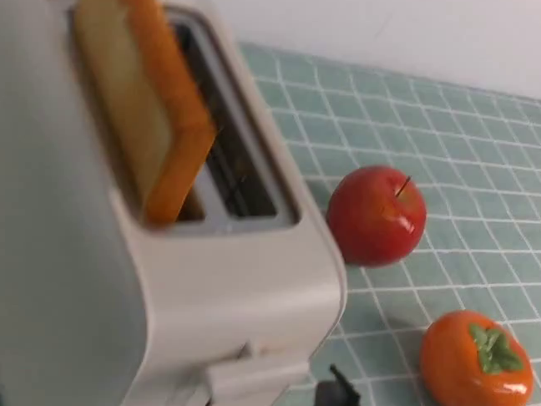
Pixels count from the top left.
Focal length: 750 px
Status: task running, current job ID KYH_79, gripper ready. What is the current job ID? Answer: The current job ID is KYH_79.
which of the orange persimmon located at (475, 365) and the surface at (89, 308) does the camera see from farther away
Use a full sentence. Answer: Comparing the surface at (89, 308) and the orange persimmon located at (475, 365), the more distant object is the orange persimmon located at (475, 365).
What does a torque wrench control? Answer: How tightly a fastener is turned.
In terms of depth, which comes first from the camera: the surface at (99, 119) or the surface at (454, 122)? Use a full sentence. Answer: In the depth comparison of the surface at (99, 119) and the surface at (454, 122), the closer one is the surface at (99, 119).
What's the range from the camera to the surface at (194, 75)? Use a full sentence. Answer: The photo places the surface at (194, 75) at a depth of 41.1 centimeters.
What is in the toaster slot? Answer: A slice of bread.
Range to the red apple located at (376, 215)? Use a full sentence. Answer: Along the camera's viewing axis, the red apple located at (376, 215) is 57.9 centimeters out.
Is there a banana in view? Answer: No, there isn't.
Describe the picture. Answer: A pale toaster holding a slice of bread stands beside a red apple and an orange persimmon on a green surface with a white grid.
